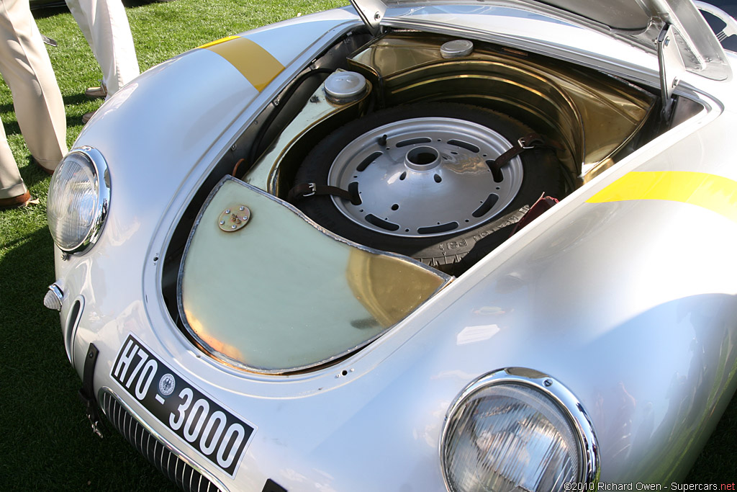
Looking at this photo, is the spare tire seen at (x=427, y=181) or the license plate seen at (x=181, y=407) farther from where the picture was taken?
the spare tire

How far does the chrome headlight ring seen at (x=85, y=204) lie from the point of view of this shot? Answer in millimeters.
1548 mm

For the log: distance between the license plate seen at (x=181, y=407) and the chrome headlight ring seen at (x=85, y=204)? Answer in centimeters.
50.3 cm

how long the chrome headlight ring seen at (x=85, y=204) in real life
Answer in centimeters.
21.9 cm

